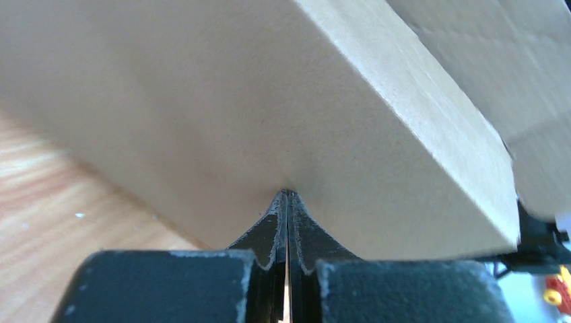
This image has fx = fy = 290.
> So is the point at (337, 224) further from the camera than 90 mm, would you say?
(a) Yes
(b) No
(a)
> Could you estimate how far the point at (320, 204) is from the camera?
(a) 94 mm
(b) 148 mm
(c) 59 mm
(b)
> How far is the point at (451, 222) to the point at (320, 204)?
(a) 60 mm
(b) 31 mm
(a)
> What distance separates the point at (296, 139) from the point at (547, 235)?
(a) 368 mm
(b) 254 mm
(a)
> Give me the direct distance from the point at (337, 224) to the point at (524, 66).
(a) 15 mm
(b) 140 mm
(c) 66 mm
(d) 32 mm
(b)
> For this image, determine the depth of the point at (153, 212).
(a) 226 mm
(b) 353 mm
(a)
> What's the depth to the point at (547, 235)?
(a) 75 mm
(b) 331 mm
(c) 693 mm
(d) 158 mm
(b)
